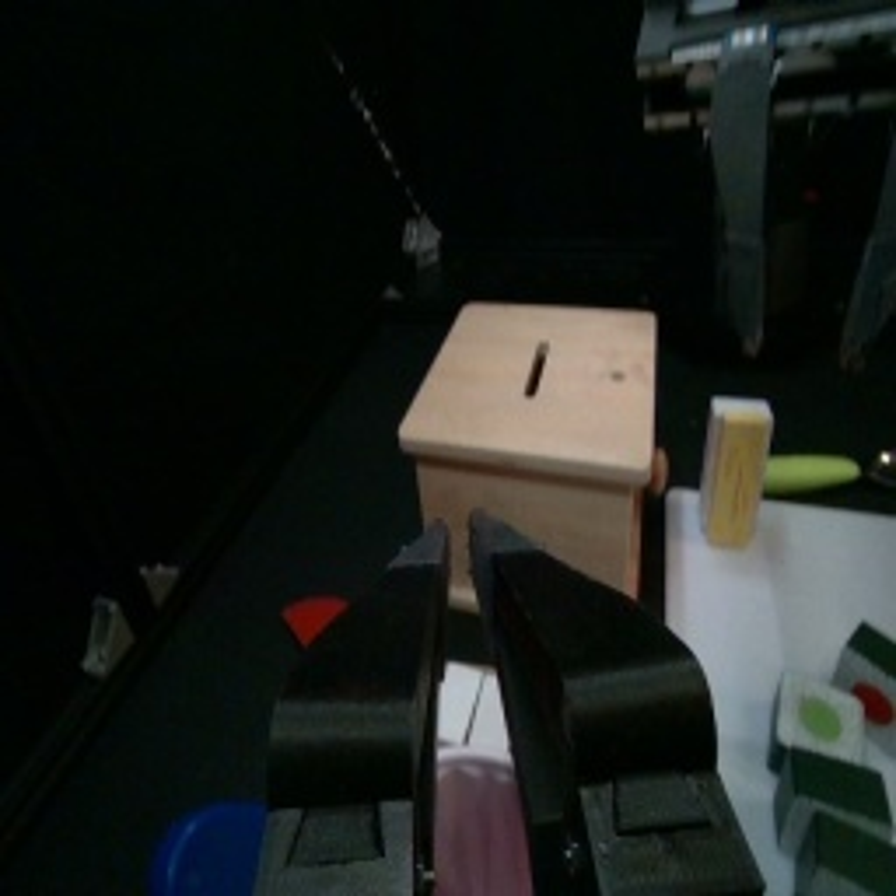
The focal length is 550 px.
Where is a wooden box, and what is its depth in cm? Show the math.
Pixel: (537, 425)
Edge pixels: (415, 461), (653, 444)
Size in pixels = sqrt((653 - 415)**2 + (461 - 444)**2) = 239 px
True size ~ 13.4 cm
Distance from the camera = focal length * true size / size in pixels = 550 * 13.4 / 239 = 30.8 cm
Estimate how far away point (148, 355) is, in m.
0.377
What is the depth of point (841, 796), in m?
0.228
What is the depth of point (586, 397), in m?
0.323
